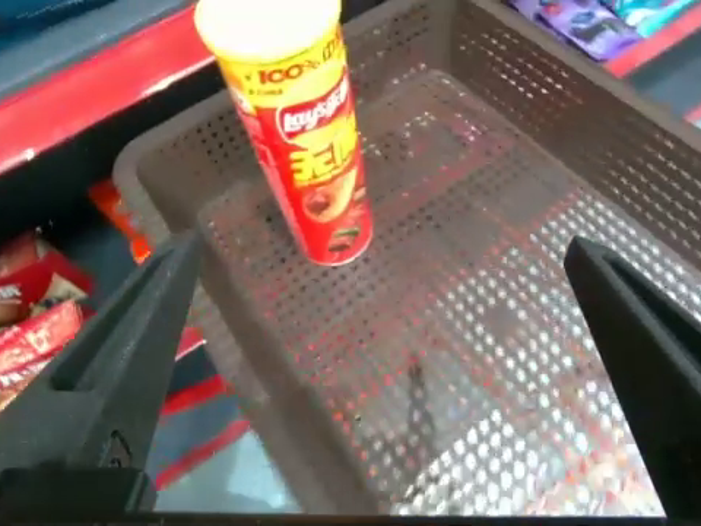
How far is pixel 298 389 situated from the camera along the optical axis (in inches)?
14.43

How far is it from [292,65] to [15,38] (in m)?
0.266

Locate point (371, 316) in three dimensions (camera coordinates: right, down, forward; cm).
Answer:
(1.8, 4.4, 39.7)

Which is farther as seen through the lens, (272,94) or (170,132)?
(170,132)

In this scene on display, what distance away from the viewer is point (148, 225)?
35.1 centimetres

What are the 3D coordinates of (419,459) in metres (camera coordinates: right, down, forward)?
(0.050, 0.143, 0.345)

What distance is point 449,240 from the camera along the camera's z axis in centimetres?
41.8

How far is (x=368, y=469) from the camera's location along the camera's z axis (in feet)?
1.129

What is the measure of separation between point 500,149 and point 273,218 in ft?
0.731

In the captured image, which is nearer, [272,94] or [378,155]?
[272,94]

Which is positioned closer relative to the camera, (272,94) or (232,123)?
(272,94)

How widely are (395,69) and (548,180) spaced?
18.7 centimetres

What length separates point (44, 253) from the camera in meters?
0.628

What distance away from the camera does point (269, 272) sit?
1.389 feet

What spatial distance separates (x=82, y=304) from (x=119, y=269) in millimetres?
69

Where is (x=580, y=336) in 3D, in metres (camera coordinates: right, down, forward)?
(0.178, 0.057, 0.367)

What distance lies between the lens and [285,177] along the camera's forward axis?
1.054ft

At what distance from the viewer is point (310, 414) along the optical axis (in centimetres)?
35.3

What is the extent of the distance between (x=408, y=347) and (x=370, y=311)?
0.043 meters

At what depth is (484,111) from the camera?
1.542 ft

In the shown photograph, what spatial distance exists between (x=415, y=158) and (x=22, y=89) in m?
0.324
